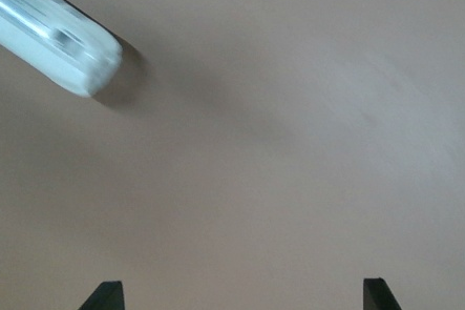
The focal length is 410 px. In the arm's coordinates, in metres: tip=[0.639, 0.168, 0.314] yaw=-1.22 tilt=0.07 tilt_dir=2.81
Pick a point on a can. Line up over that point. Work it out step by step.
Can: at (22, 11)
Where the gripper would land: (270, 141)
Gap right in the picture ≈ -0.236 m
Gap up in the picture ≈ 0.143 m
Picture right, in the arm's axes = (cos(yaw), sin(yaw)) = (cos(-1.22), sin(-1.22)) = (0.344, -0.939)
Picture up, in the arm's axes = (-sin(yaw), cos(yaw)) = (0.939, 0.344)
Move = gap right × picture right + gap up × picture up = -0.236 × (0.344, -0.939) + 0.143 × (0.939, 0.344) = (0.053, 0.271) m
New position = tip + move = (0.639, 0.168) + (0.053, 0.271) = (0.692, 0.439) m
Distance to move = √(0.053² + 0.271²) = 0.276 m
Already lined up (within 0.02 m)? 0.276 ≥ 0.02, so no
